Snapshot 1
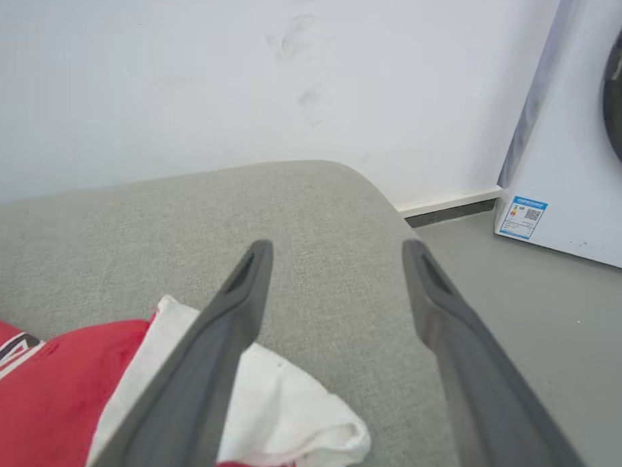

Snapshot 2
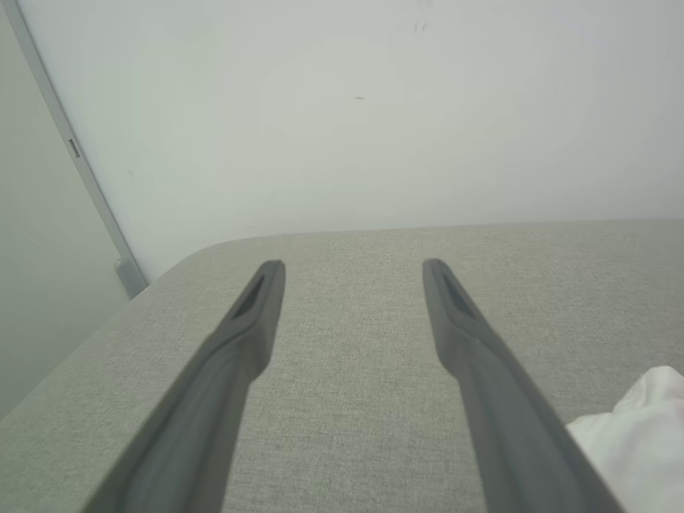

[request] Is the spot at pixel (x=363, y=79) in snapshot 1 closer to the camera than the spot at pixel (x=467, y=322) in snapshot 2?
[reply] Nope.
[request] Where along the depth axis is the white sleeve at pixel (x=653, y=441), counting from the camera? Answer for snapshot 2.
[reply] 16.0 cm.
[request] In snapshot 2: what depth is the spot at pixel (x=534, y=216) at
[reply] 61.9 cm.
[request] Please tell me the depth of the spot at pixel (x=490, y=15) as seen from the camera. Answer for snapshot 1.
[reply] 57.2 cm.
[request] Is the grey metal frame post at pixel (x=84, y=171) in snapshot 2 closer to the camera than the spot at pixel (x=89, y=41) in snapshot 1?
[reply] Nope.
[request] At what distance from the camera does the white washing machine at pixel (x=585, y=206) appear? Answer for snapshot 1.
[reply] 69.4 cm.
